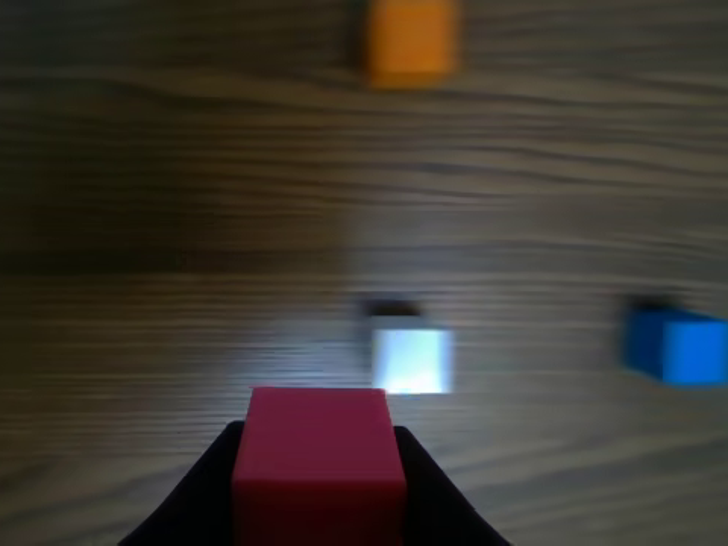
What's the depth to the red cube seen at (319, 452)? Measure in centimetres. I'd estimate 7.5 cm.
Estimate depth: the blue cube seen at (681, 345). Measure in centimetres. About 21.3 cm.
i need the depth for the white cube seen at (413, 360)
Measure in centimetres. The camera is 19.5 cm from the white cube seen at (413, 360).
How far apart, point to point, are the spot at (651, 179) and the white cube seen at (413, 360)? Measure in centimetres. I'd say 13.7 cm.
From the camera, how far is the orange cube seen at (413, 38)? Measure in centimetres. I'd estimate 18.1 cm.
